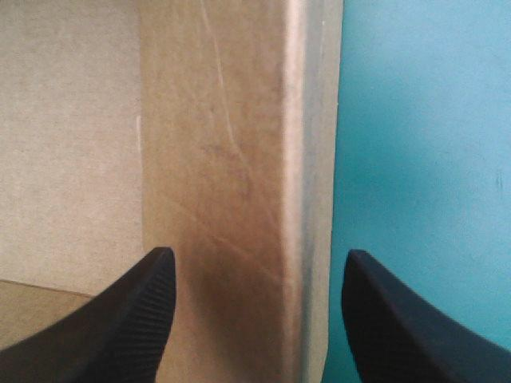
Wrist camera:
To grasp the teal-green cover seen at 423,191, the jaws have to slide right.
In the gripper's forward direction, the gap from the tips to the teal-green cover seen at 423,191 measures 2.3 inches.
